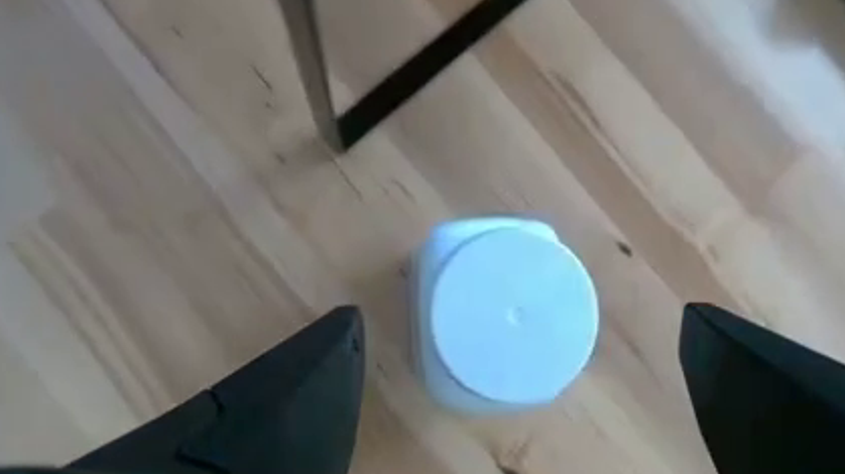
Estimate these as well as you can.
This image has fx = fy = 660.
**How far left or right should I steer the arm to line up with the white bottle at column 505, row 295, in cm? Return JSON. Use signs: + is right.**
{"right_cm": -0.3}

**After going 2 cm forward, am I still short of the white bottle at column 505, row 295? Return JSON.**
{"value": true}

